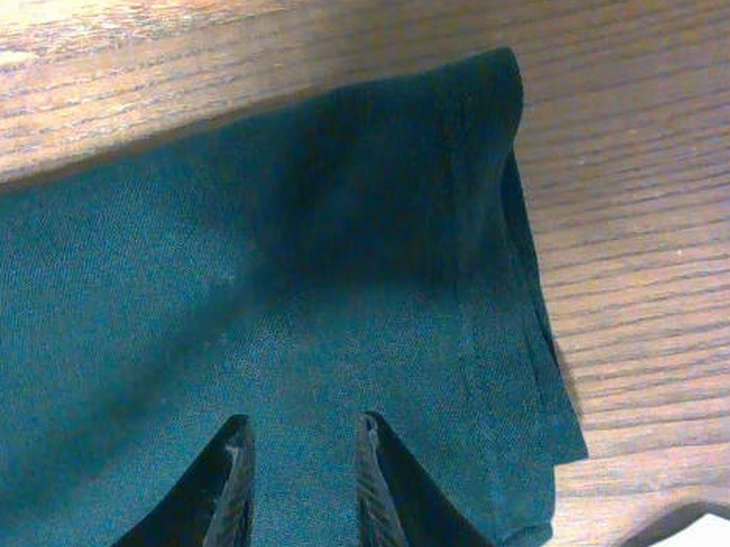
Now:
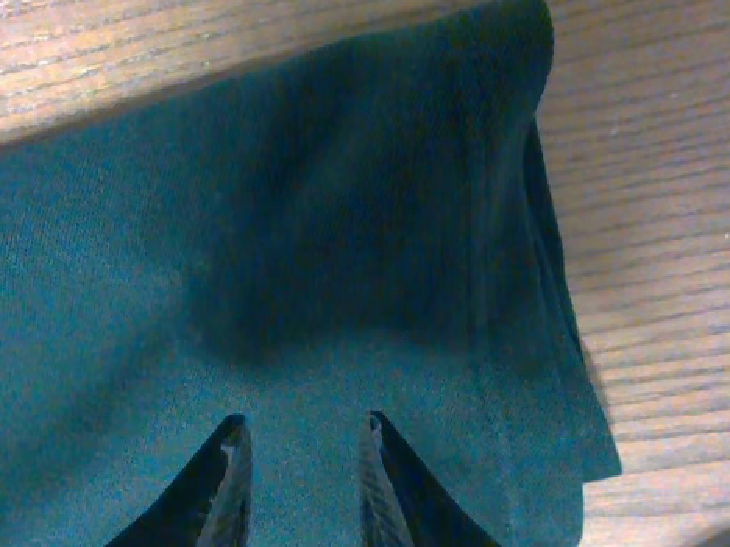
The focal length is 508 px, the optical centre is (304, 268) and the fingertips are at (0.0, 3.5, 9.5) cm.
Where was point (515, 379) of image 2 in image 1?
[496, 375]
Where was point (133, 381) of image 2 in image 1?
[163, 377]
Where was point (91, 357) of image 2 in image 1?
[128, 356]
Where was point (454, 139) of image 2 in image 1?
[442, 172]
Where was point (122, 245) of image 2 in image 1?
[158, 259]
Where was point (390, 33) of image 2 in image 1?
[389, 77]
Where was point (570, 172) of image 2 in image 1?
[543, 197]
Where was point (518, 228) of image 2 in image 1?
[498, 247]
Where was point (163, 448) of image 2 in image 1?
[189, 436]
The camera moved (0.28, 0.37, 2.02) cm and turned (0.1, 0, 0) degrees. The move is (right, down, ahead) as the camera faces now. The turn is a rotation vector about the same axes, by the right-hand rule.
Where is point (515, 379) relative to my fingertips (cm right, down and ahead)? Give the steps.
Match in image 1: (496, 375)
Lens distortion: small
Corrected for the turn = (496, 375) rotated by (-0.1, 0, 0) degrees = (496, 376)
Parallax in x = 496 - 515 = -19 px
Pixels from centre = 496 - 304 = 192 px
Depth = (focal length * move right - pixels from centre * move ahead) / parallax = (508 * 0.28 - 192 * 2.02) / (-19) = (142.24 - 387.84) / (-19) = -245.6 / (-19) = 12.9 cm
Right of the camera = (x - centre x) * depth / focal length = (515 - 304) * 12.9 / 508 = 5.4 cm
Down from the camera = (y - centre y) * depth / focal length = (379 - 268) * 12.9 / 508 = 2.8 cm
From the fingertips = (right, down, depth) - fingertips = (5.4, 2.8, 12.9) - (0.0, 3.5, 9.5) = (5.4, -0.7, 3.4) cm
Would the fingertips close on that exact spot? no
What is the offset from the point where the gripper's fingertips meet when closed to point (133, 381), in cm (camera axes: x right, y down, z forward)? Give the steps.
Match in image 1: (163, 377)
Lens distortion: small
Corrected for the turn = (163, 377) rotated by (-0.1, 0, 0) degrees = (163, 378)
Parallax in x = 163 - 133 = 30 px
Pixels from centre = 163 - 304 = -141 px
Depth = (focal length * move right - pixels from centre * move ahead) / parallax = (508 * 0.28 - (-141) * 2.02) / 30 = (142.24 - (-284.82)) / 30 = 427.06 / 30 = 14.2 cm
Right of the camera = (x - centre x) * depth / focal length = (133 - 304) * 14.2 / 508 = -4.8 cm
Down from the camera = (y - centre y) * depth / focal length = (381 - 268) * 14.2 / 508 = 3.2 cm
From the fingertips = (right, down, depth) - fingertips = (-4.8, 3.2, 14.2) - (0.0, 3.5, 9.5) = (-4.8, -0.3, 4.7) cm
Would the fingertips close on that exact spot? no
